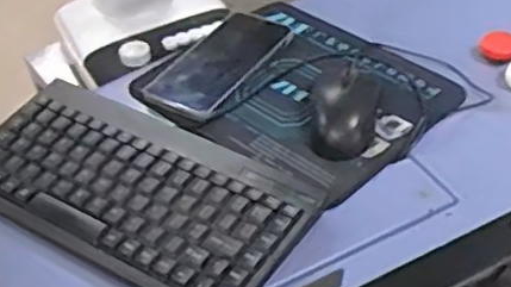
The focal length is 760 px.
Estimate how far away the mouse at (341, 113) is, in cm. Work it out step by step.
Edge pixels: (345, 67), (345, 160)
Actual size across the line of sight ~ 8.1 cm
Size in pixels = 160 - 67 = 93 px
Depth = focal length * actual size / size in pixels = 760 * 8.1 / 93 = 66.2 cm
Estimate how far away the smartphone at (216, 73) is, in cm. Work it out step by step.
Edge pixels: (170, 110), (268, 19)
Actual size across the line of sight ~ 12.9 cm
Size in pixels = sqrt((268 - 170)**2 + (110 - 19)**2) = 134 px
Depth = focal length * actual size / size in pixels = 760 * 12.9 / 134 = 73.2 cm
